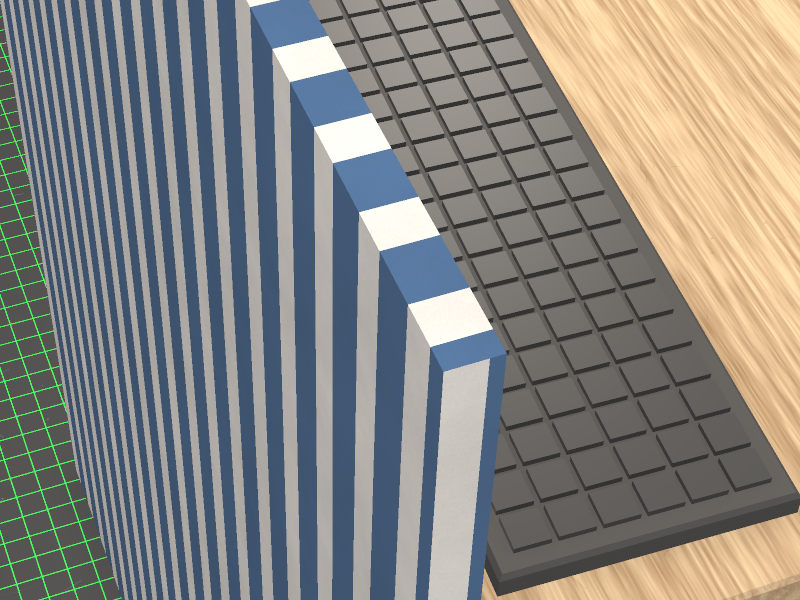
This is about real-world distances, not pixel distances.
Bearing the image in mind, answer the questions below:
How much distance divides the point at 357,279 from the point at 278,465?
22.9 cm

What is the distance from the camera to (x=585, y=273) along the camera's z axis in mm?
848

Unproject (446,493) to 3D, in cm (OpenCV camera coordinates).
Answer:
(1.5, 6.0, 60.7)

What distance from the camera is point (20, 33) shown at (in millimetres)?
1305

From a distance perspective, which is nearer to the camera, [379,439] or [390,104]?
[379,439]

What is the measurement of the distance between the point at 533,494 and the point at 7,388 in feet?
3.76

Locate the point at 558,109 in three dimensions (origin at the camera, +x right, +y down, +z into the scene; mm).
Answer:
(75, -91, 923)

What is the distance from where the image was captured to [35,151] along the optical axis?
1.41 meters

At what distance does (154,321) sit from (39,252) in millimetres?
914

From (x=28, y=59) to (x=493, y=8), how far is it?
1.463ft

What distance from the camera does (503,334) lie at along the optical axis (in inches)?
32.58

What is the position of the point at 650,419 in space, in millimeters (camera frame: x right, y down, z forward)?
(103, 49, 795)

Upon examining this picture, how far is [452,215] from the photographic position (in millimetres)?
870

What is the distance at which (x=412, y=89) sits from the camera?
0.93 metres

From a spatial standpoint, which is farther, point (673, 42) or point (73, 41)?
point (73, 41)

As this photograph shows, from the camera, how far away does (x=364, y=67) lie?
938mm

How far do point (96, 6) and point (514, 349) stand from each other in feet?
1.00

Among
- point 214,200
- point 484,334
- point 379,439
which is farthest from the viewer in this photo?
point 214,200

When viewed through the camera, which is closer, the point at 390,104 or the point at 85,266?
the point at 390,104

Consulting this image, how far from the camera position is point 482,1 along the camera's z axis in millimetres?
970

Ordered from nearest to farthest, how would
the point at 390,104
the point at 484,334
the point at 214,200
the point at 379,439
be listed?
the point at 484,334 < the point at 379,439 < the point at 214,200 < the point at 390,104

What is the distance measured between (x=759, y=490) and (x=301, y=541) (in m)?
0.20

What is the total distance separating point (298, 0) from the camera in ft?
2.20
